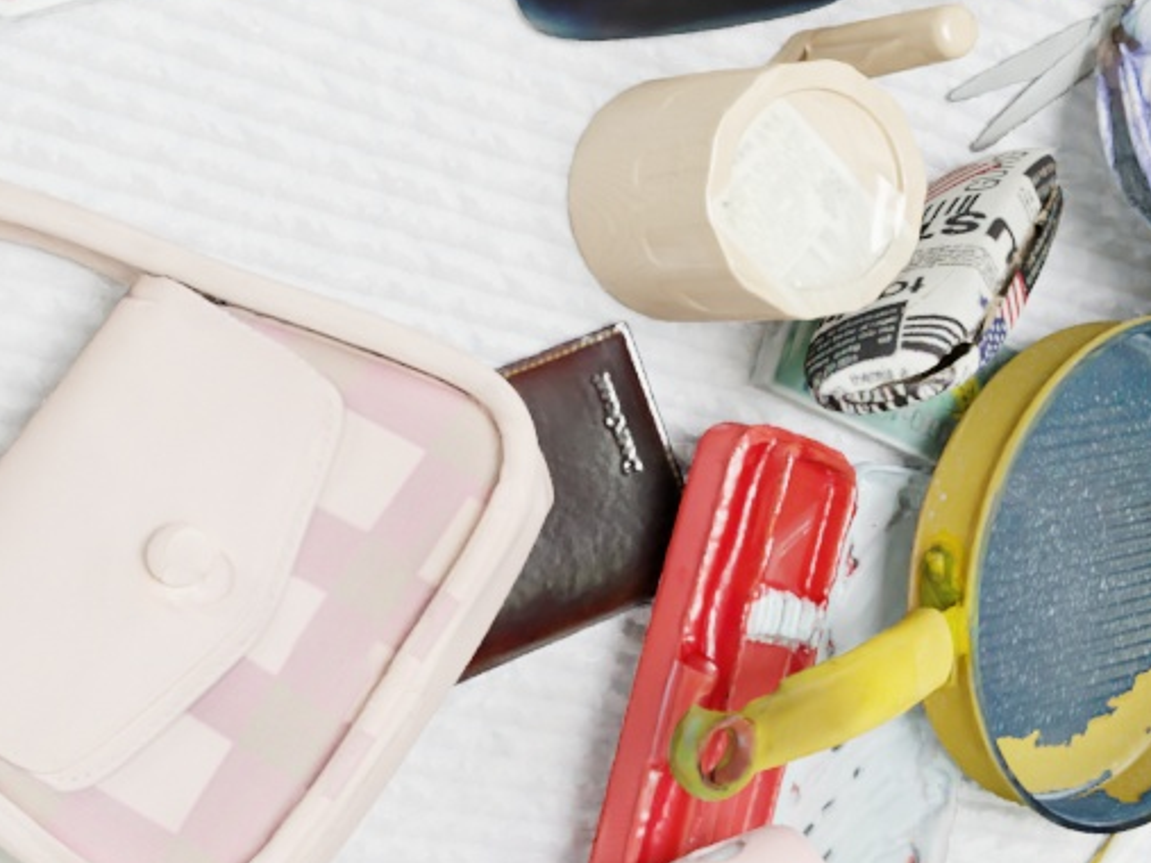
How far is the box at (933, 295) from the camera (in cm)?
71.1
